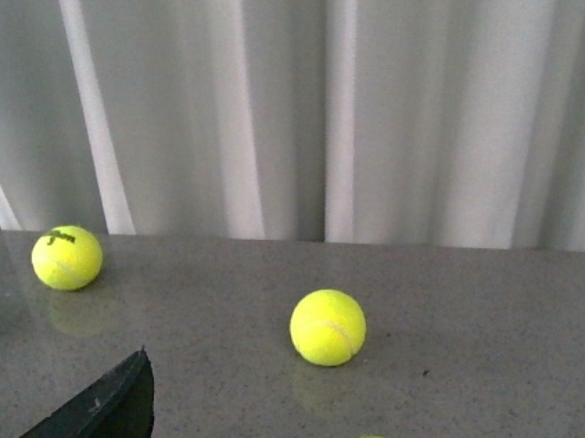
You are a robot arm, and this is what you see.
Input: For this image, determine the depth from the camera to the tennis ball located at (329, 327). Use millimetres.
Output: 470 mm
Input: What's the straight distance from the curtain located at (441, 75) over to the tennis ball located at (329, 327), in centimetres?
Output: 32.6 cm
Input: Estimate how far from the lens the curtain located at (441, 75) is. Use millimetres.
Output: 618 mm
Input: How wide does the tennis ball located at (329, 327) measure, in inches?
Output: 2.7 in
